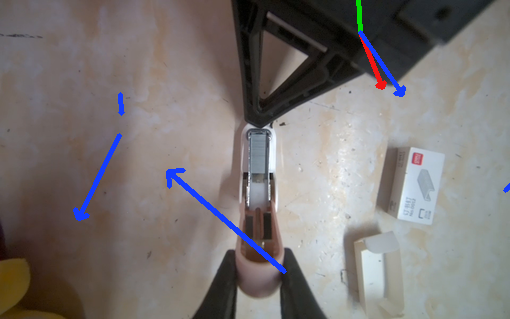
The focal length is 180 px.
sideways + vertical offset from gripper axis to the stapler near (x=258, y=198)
right by 0.1 cm; up by 0.6 cm
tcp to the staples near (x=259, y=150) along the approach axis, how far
5.8 cm
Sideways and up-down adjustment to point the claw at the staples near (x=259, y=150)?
right by 0.2 cm; up by 3.3 cm
